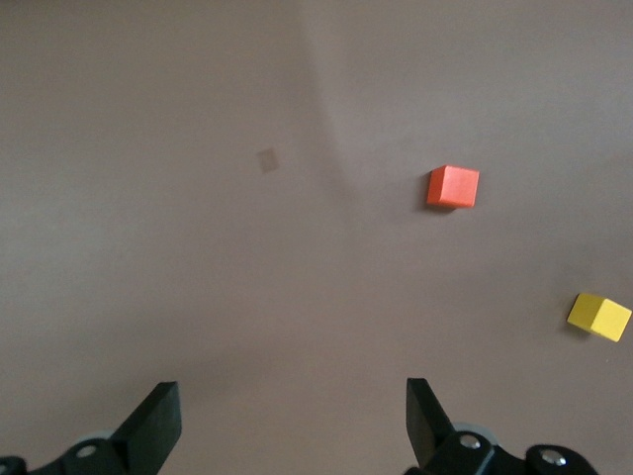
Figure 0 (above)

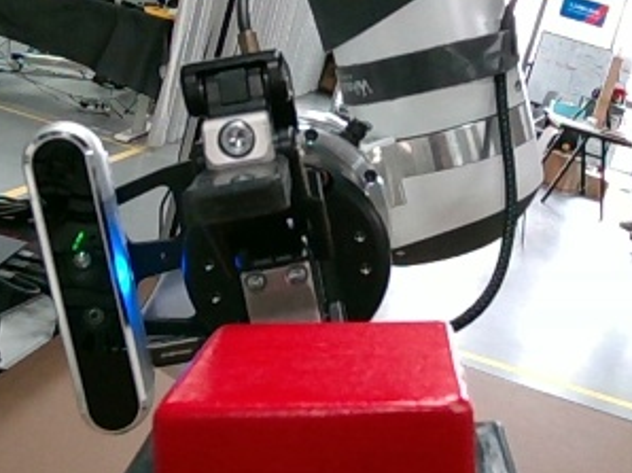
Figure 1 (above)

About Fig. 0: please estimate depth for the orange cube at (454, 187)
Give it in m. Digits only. 0.513
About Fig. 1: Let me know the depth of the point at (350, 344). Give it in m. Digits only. 0.162
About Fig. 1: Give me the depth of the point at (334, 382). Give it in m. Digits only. 0.141
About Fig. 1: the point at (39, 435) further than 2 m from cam nope
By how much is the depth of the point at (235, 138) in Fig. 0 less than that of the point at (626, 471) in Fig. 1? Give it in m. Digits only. 0.638
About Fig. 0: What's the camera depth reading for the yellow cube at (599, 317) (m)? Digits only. 0.545
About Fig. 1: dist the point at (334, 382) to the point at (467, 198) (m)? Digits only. 0.280
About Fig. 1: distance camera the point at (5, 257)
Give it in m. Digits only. 1.141
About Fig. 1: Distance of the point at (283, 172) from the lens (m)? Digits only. 0.311
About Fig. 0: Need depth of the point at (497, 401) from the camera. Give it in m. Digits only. 0.584
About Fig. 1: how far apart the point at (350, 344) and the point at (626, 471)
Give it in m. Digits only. 1.130
